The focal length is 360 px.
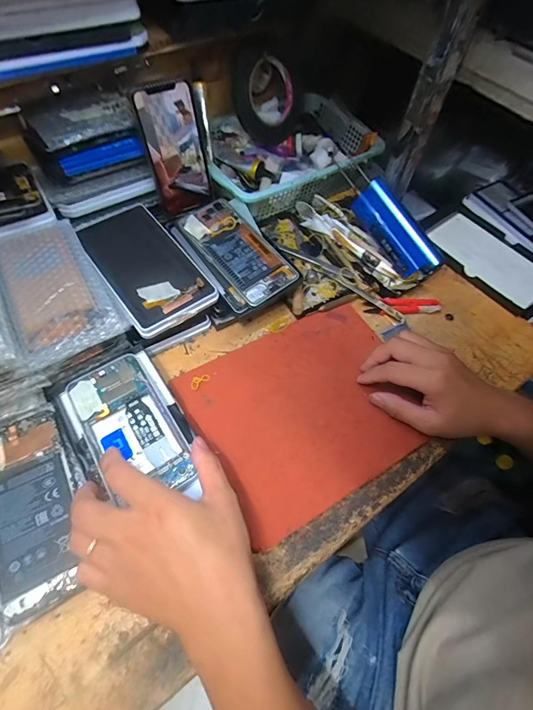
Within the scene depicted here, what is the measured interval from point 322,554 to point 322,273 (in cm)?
33.2

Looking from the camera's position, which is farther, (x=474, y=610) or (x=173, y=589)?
(x=474, y=610)

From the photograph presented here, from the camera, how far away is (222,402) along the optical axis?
1.283 feet

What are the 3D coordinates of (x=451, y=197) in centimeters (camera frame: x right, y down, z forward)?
(37.5, -31.9, 72.3)

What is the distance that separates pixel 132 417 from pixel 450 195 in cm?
74.1

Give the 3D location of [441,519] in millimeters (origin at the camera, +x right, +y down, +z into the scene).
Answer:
(231, 218, 473)

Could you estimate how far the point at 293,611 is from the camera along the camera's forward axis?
0.383 metres

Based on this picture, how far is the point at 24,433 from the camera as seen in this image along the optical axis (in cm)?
33.5

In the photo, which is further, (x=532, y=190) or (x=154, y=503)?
(x=532, y=190)

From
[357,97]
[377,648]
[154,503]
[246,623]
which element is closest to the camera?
[246,623]

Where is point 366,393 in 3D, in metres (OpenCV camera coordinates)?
(0.113, 0.044, 0.402)

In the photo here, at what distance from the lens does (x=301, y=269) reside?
0.481 m

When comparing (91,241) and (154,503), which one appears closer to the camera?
(154,503)

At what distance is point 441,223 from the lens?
21.36 inches

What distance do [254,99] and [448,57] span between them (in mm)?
268

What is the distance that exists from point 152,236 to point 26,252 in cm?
13.4

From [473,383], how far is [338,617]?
0.292 meters

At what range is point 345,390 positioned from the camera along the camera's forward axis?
406mm

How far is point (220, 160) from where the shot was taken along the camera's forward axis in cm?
52.5

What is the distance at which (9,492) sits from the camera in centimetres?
30.9

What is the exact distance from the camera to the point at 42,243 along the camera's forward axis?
38.4 cm

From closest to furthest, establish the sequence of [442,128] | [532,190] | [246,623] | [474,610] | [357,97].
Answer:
[246,623], [474,610], [532,190], [357,97], [442,128]

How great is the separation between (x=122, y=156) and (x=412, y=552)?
1.980ft
